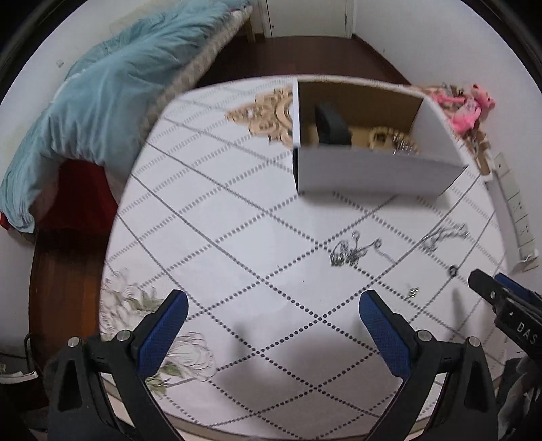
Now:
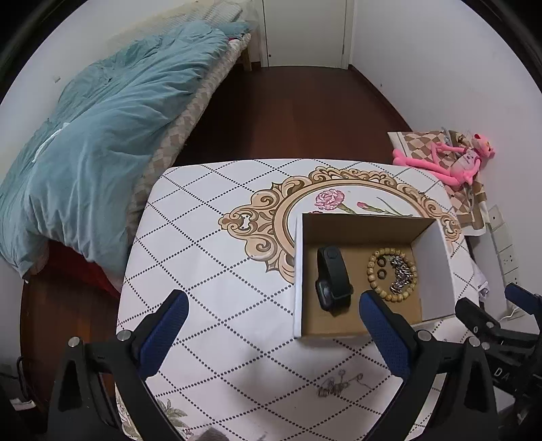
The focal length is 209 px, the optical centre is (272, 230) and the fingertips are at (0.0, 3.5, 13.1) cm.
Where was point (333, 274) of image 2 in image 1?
[331, 123]
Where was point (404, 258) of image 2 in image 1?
[405, 138]
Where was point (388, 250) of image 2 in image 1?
[387, 128]
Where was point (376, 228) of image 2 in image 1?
[374, 106]
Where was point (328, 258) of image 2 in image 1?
[324, 108]
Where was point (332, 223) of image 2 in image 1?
[329, 93]
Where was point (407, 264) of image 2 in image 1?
[408, 143]
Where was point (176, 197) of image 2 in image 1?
[185, 108]
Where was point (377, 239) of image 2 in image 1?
[377, 121]
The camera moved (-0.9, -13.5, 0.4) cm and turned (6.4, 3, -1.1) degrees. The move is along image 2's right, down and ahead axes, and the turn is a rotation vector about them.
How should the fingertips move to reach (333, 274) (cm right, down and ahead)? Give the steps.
Match in image 1: (331, 123)
Lens distortion: too large to triangulate
Depth ≈ 19.4 cm
Right of the camera ≈ 5.9 cm
Down from the camera ≈ 4.3 cm
From the fingertips = (right, down, depth) - fingertips = (5.9, 4.3, 19.4) - (0.0, 3.5, 13.1) = (5.9, 0.8, 6.3) cm
Would closing now pinch that exact spot? no
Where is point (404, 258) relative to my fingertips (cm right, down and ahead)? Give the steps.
Match in image 1: (405, 138)
Lens distortion: too large to triangulate
Depth ≈ 24.0 cm
Right of the camera ≈ 18.0 cm
Down from the camera ≈ 3.8 cm
From the fingertips = (right, down, depth) - fingertips = (18.0, 3.8, 24.0) - (0.0, 3.5, 13.1) = (18.0, 0.3, 10.9) cm
Would closing now pinch that exact spot? no
